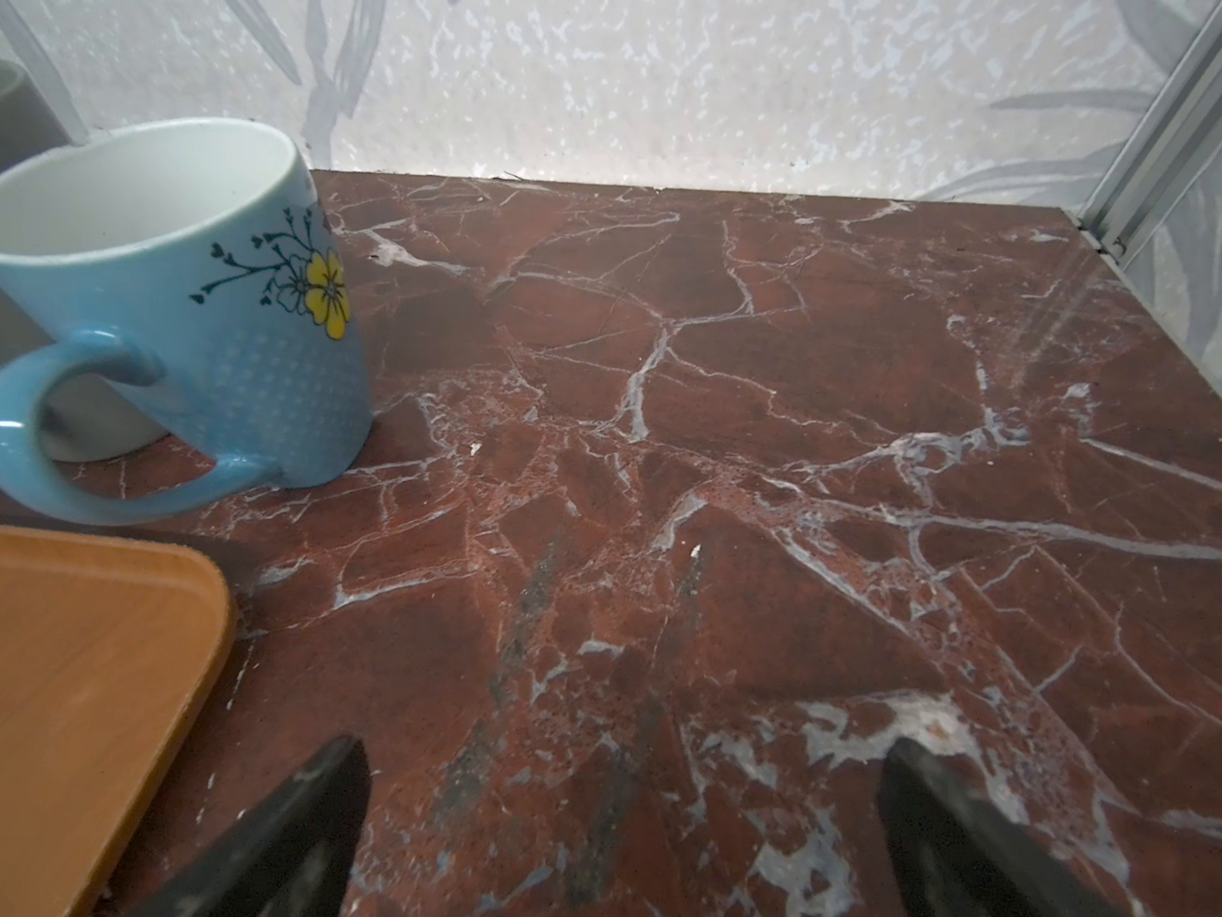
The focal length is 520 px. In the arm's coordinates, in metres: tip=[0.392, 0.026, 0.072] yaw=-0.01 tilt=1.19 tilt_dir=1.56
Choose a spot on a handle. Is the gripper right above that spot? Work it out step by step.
Handle: at (8, 408)
Where the gripper would land: (611, 826)
Gap right in the image ≈ -0.135 m
Gap up in the image ≈ 0.064 m
Image right, in the arm's axes = (cos(yaw), sin(yaw)) = (cos(-0.01), sin(-0.01)) = (1.000, -0.010)
Image up, in the arm's axes = (-sin(yaw), cos(yaw)) = (0.010, 1.000)
Move = gap right * image right + gap up * image up = -0.135 * (1.000, -0.010) + 0.064 * (0.010, 1.000) = (-0.134, 0.065) m
New position = tip + move = (0.392, 0.026) + (-0.134, 0.065) = (0.258, 0.091) m
Distance to move = sqrt((-0.134)^2 + 0.065^2) = 0.149 m
Lined up (within 0.02 m)? 0.149 >= 0.02, so no
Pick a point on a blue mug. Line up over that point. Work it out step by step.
Blue mug: at (100, 222)
Where the gripper would land: (611, 826)
Gap right in the image ≈ -0.163 m
Gap up in the image ≈ 0.143 m
Image right, in the arm's axes = (cos(yaw), sin(yaw)) = (cos(-0.01), sin(-0.01)) = (1.000, -0.010)
Image up, in the arm's axes = (-sin(yaw), cos(yaw)) = (0.010, 1.000)
Move = gap right * image right + gap up * image up = -0.163 * (1.000, -0.010) + 0.143 * (0.010, 1.000) = (-0.162, 0.145) m
New position = tip + move = (0.392, 0.026) + (-0.162, 0.145) = (0.230, 0.171) m
Distance to move = sqrt((-0.162)^2 + 0.145^2) = 0.217 m
Lined up to begin with (within 0.02 m)? 0.217 >= 0.02, so no
